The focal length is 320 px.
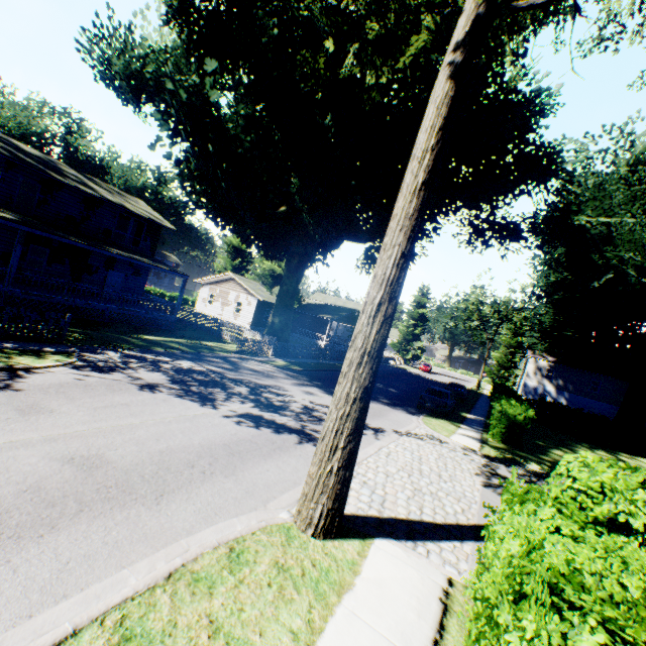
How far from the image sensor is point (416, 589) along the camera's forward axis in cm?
518

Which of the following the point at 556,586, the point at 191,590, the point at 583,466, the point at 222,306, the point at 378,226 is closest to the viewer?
the point at 556,586

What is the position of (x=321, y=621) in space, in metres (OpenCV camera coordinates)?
(-0.02, 3.85, 4.17)

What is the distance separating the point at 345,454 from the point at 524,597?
3.12 m

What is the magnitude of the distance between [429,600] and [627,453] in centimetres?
3352

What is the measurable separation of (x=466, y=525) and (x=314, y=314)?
128ft

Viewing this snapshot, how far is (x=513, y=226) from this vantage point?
27688mm

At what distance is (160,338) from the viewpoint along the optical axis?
68.2 feet

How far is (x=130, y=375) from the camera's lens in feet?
38.9

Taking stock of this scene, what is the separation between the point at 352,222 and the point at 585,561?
2200 cm

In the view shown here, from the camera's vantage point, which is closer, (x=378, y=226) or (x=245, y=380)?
(x=245, y=380)

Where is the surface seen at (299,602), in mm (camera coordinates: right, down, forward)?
(-320, 3767, 4359)

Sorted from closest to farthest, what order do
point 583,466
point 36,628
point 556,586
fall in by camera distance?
1. point 556,586
2. point 36,628
3. point 583,466

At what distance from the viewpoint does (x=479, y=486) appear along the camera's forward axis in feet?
34.9

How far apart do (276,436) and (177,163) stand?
16569mm

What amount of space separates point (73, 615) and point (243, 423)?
22.3 feet

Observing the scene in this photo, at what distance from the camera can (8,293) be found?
1672 cm

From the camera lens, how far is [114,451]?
683 centimetres

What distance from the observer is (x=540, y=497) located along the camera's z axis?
183 inches

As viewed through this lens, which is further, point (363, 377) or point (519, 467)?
point (519, 467)

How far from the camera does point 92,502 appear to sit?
5.26 metres

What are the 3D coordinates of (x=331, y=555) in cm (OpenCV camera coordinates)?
(14, 389, 541)

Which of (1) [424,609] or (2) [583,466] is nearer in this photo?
(2) [583,466]
